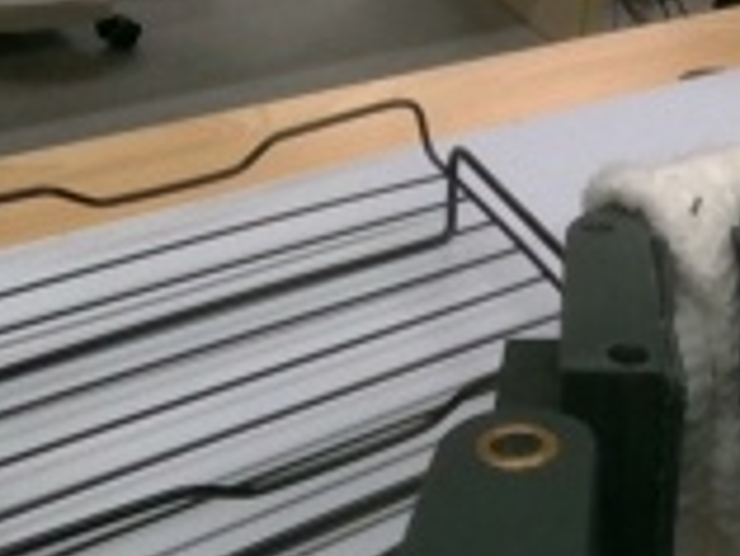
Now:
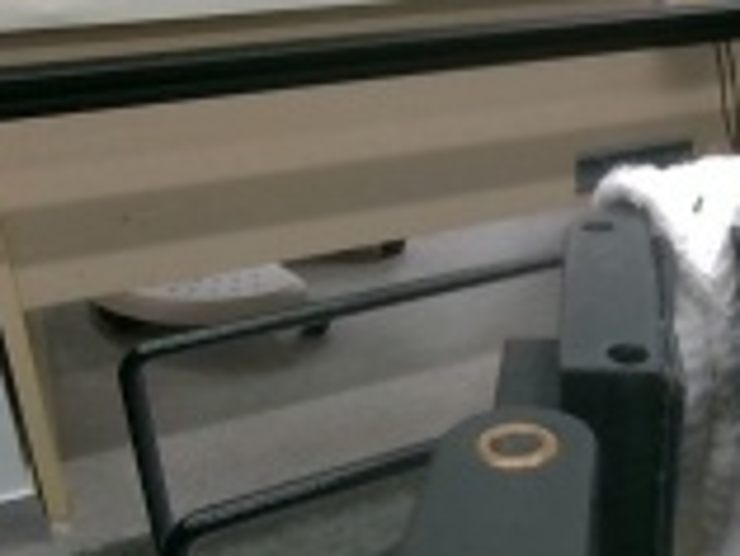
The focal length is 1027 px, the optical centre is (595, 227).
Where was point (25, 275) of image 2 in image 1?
out of view
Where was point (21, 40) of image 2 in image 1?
out of view
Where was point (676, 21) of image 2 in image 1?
out of view
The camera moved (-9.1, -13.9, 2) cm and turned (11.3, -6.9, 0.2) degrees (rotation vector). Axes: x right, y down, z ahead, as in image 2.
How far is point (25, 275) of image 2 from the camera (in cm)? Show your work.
In image 1: out of view, so can't triangulate
Depth by eye ~ 124.5 cm
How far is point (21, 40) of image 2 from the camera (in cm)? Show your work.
In image 1: out of view, so can't triangulate
Depth by eye ~ 110.9 cm
